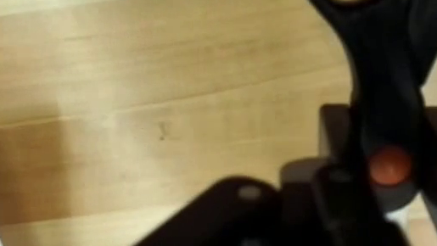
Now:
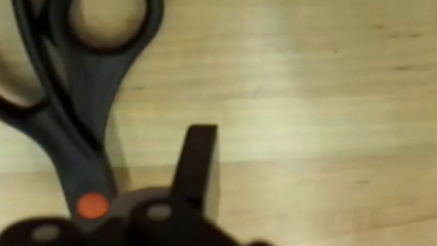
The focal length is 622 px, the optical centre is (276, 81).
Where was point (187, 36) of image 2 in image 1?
out of view
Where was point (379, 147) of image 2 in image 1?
out of view
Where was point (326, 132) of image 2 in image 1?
out of view
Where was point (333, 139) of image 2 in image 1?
out of view
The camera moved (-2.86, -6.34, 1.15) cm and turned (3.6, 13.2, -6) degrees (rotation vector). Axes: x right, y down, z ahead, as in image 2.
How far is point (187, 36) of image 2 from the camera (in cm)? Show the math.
In image 1: out of view, so can't triangulate
Depth ≈ 22.9 cm
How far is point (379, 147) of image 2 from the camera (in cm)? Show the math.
In image 1: out of view, so can't triangulate
Depth ≈ 26.2 cm
